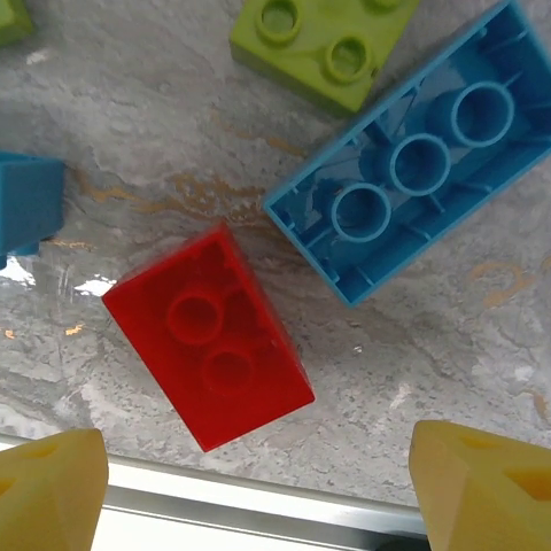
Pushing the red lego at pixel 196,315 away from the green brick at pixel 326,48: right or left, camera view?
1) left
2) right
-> 1
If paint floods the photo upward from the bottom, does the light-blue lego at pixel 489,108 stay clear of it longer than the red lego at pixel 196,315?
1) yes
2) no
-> 1
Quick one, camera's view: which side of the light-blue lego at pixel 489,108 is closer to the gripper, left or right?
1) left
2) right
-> 1
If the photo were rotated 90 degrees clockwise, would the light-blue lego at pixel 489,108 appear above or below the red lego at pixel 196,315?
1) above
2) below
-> 2
